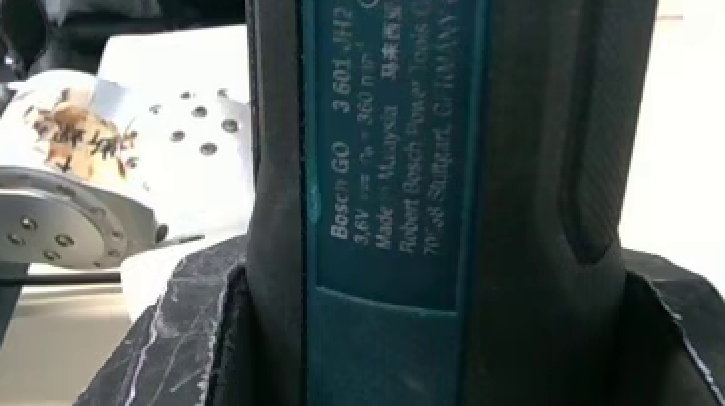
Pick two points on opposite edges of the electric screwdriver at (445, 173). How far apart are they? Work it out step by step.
Physical size ~ 3.1 cm
Opposite edges: (257, 173), (626, 173)
Size in pixels = 626 - 257 = 369 px
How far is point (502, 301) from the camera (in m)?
0.07
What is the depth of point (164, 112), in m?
0.24
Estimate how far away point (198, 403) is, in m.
0.06
